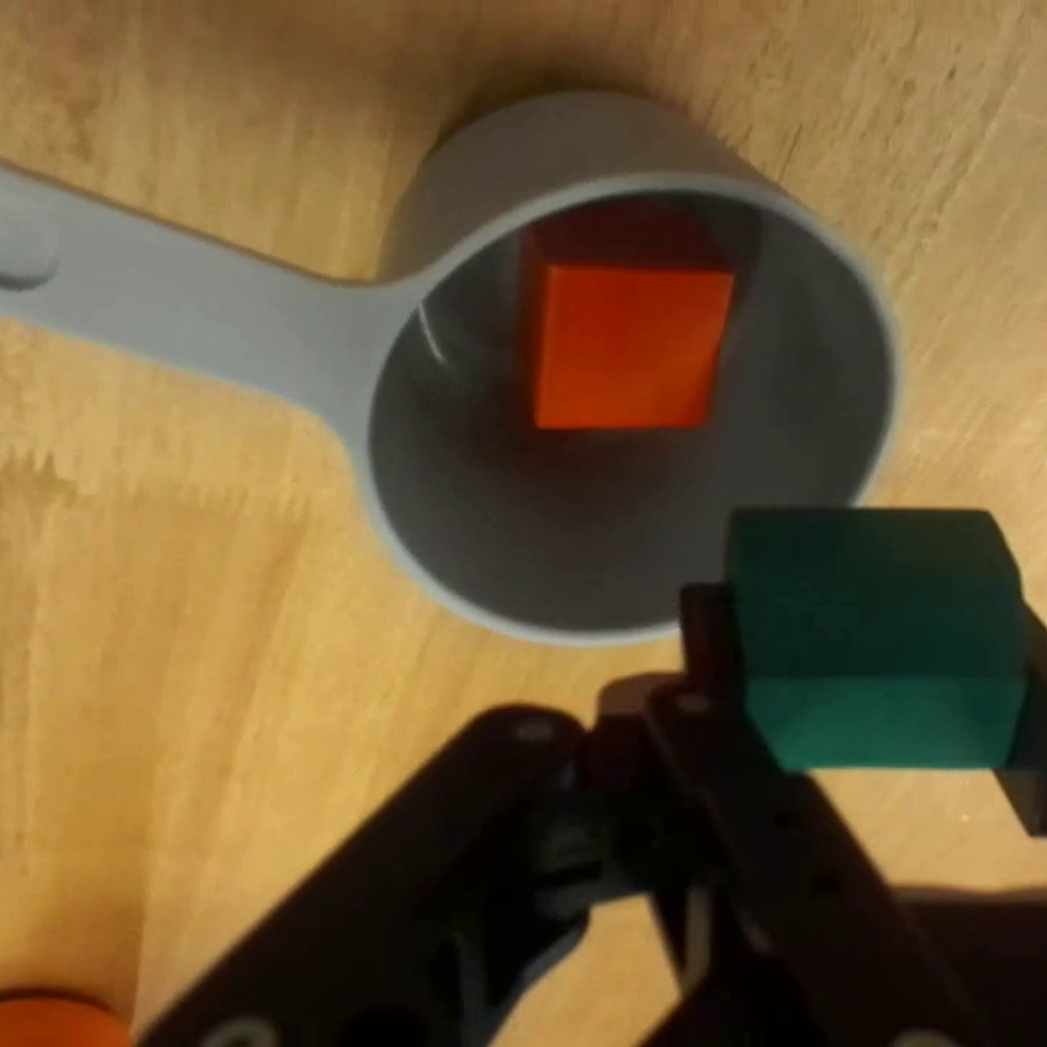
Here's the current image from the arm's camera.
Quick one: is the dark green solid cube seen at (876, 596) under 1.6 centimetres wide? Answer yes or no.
no
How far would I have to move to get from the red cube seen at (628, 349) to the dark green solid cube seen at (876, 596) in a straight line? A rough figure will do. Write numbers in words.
six centimetres
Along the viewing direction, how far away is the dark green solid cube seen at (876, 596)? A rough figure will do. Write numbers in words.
fourteen centimetres
